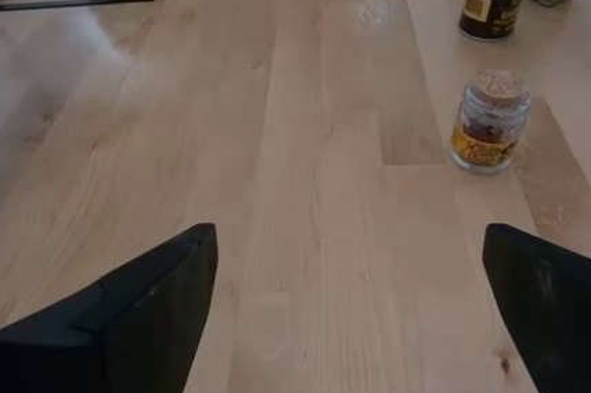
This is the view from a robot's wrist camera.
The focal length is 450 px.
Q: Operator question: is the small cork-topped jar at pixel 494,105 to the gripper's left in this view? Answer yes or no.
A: no
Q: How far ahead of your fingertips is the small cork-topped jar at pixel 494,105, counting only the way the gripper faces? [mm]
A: It's 157 mm.
